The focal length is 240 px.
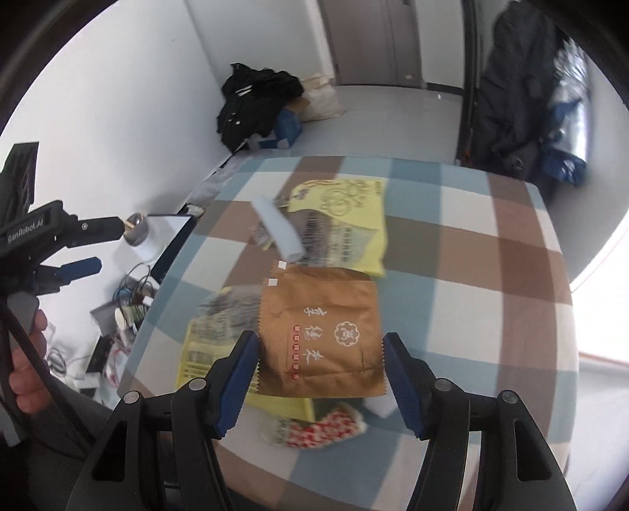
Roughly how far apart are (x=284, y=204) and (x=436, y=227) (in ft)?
0.557

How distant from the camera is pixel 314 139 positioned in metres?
1.231

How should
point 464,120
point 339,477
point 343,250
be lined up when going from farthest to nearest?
point 464,120 → point 343,250 → point 339,477

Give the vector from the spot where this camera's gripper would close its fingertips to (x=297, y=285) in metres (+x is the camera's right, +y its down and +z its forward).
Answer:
(-0.013, -0.030, 0.001)

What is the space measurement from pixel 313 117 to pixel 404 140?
0.634m

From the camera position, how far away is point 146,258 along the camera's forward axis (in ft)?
2.374

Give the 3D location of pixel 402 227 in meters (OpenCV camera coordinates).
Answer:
(0.080, -0.045, 0.224)

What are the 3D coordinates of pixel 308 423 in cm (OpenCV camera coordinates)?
(-0.7, 9.8, 13.6)

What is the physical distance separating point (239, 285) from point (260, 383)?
0.130 meters

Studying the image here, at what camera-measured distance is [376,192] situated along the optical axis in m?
0.238

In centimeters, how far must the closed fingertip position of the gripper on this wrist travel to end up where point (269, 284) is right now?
4.2

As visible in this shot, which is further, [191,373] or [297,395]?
[191,373]

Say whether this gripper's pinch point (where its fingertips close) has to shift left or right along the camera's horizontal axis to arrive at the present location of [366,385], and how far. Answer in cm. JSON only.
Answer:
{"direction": "right", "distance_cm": 2.1}

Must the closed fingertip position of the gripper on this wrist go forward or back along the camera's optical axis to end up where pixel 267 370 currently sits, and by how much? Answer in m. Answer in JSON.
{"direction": "back", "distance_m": 0.022}

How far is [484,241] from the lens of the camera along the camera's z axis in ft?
0.639

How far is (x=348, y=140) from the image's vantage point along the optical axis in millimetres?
1164

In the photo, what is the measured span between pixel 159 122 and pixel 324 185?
100.8cm

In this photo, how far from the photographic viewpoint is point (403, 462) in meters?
0.121

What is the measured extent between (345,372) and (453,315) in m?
0.114

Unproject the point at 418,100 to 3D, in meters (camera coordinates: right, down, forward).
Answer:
(0.773, -1.346, 1.422)

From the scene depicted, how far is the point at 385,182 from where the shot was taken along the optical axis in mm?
262

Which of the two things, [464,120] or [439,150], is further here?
[439,150]

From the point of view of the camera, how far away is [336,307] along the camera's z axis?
0.400 ft

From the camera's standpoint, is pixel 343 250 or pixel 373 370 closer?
pixel 373 370

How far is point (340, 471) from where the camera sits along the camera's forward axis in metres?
0.126

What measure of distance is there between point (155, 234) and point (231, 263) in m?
0.710

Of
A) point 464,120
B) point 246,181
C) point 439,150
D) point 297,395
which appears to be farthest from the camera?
point 439,150
